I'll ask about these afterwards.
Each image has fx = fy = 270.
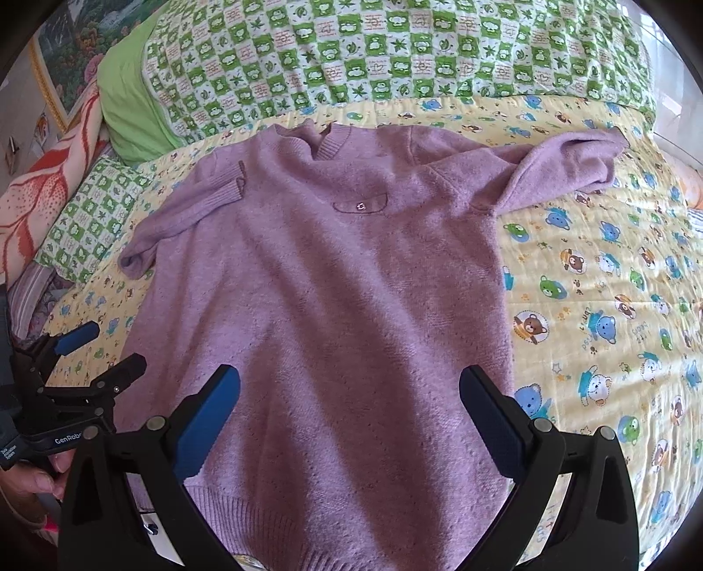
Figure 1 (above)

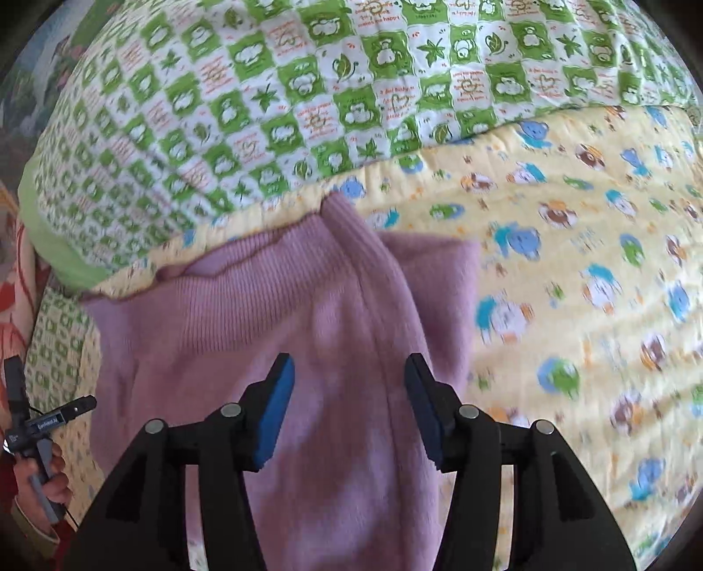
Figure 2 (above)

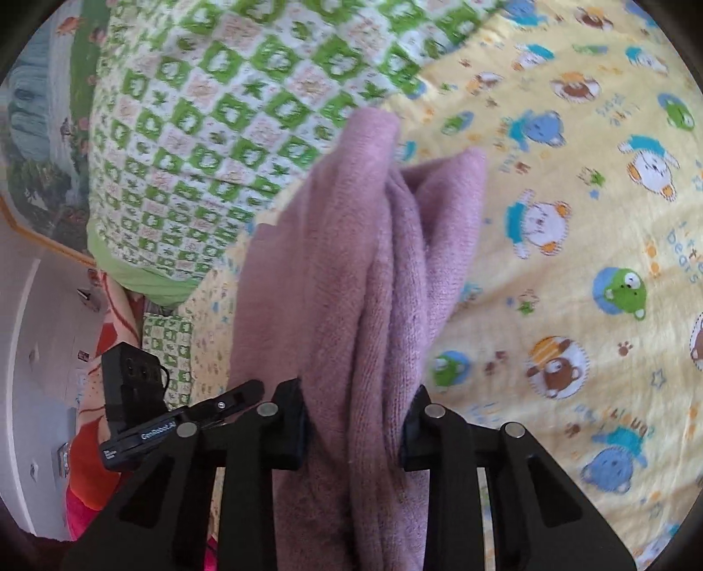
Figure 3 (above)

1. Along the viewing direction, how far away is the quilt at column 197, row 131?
236 millimeters
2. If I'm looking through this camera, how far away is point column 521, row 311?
110 millimeters
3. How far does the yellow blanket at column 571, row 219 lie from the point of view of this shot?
89 millimeters
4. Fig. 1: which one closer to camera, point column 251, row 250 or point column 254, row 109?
point column 251, row 250
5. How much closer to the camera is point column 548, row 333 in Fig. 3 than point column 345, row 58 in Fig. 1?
241 millimeters
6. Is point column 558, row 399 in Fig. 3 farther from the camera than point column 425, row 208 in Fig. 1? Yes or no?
no
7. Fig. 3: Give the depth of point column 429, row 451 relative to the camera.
65 millimeters
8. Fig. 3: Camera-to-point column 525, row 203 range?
107 millimeters
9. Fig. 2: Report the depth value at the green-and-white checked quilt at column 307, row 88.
193 millimeters
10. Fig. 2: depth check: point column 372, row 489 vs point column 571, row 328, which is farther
point column 571, row 328
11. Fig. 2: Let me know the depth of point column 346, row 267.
162 millimeters
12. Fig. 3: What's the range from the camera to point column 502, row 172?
117 millimeters
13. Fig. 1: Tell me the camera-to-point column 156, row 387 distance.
224 millimeters
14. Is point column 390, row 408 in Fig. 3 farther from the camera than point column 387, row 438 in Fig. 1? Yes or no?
no
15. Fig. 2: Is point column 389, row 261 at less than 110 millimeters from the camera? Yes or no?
no
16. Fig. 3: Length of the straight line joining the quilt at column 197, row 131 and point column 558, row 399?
384 millimeters
